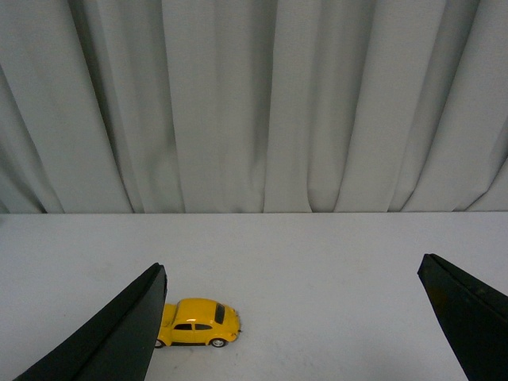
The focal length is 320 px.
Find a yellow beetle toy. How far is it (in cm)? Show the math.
Pixel: (198, 319)
Opposite edges: (197, 298), (198, 344)
Span in the image = √((198 − 197)² + (344 − 298)²) = 46 px
Physical span ≈ 4.9 cm
Depth = focal length × physical span / span in the image = 320 × 4.9 / 46 = 34.1 cm
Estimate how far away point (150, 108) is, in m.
0.467
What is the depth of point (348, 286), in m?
0.442
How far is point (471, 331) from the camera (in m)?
0.079
